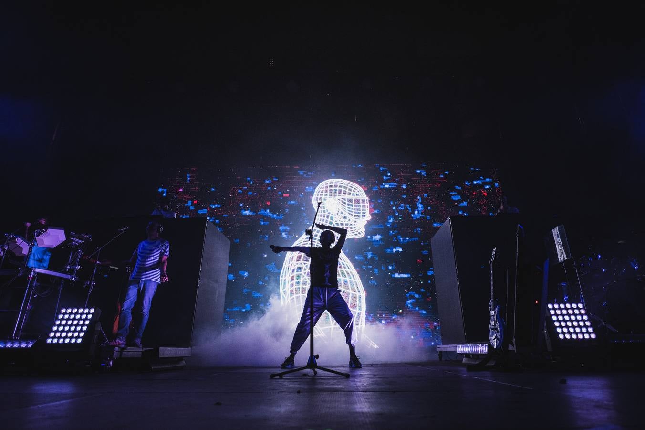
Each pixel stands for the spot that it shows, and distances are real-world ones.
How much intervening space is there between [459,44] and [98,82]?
703 cm

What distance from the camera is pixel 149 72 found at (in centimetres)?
640

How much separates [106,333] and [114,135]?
15.3ft

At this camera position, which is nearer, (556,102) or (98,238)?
(98,238)

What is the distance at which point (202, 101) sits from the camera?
7.45 meters

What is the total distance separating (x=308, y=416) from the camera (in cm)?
115

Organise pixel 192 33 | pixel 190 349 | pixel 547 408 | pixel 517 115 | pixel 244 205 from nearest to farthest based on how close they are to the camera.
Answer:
pixel 547 408, pixel 190 349, pixel 192 33, pixel 517 115, pixel 244 205

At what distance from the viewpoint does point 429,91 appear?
746 centimetres

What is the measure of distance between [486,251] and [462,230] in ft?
1.52

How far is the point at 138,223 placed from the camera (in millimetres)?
5297

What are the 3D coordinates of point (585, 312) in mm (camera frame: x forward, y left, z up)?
(3746, -3133, -1162)

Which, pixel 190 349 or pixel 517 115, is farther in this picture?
pixel 517 115

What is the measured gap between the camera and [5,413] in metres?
1.24

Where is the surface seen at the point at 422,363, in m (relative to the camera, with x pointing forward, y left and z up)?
(5.10, -1.63, -2.41)

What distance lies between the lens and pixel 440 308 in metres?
6.02

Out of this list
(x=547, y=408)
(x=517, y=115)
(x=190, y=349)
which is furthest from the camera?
(x=517, y=115)

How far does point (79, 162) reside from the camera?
6.77m

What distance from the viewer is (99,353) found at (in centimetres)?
375

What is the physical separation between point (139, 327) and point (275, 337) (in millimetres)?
3464

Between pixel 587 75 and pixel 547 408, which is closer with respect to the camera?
pixel 547 408

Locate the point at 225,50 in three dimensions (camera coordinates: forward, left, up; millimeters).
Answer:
(6270, 1925, 3275)

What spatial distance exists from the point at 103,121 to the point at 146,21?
2580mm

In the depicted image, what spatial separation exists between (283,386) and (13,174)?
23.6 feet
